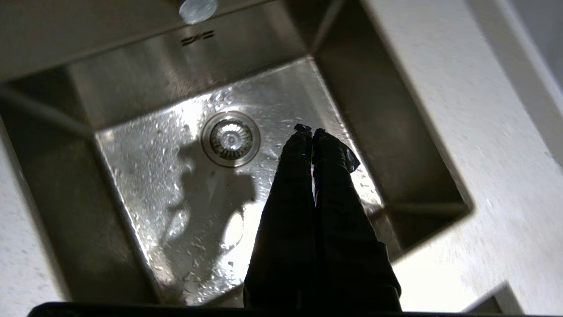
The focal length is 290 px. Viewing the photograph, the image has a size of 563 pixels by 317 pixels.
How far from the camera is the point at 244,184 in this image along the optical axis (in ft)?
1.93

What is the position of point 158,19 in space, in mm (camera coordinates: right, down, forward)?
(-177, -203, 395)

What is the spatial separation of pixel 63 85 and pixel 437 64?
0.56 meters

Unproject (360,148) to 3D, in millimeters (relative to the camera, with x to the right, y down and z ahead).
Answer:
(153, -35, 590)

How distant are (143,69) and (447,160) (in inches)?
18.48

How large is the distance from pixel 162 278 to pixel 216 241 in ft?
0.37

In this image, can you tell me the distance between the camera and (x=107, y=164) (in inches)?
20.90

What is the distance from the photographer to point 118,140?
0.54 metres

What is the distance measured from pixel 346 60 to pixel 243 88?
218 millimetres

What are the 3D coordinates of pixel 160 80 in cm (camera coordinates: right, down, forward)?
(-20.5, -13.8, 46.7)

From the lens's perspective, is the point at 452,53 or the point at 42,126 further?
the point at 452,53

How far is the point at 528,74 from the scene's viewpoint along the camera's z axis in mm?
454

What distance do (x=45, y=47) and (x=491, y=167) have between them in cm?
65.3

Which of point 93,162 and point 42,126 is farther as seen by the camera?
point 93,162

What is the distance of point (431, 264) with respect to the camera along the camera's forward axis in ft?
1.31

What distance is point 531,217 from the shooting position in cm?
44.8

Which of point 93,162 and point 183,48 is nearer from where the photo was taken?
point 183,48

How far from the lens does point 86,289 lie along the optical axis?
35.1cm

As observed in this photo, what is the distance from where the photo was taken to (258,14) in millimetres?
426

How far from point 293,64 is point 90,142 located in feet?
1.39

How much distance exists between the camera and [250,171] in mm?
595

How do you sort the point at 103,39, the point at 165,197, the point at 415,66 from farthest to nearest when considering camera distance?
the point at 165,197 > the point at 415,66 > the point at 103,39

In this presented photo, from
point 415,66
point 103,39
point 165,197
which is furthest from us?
point 165,197
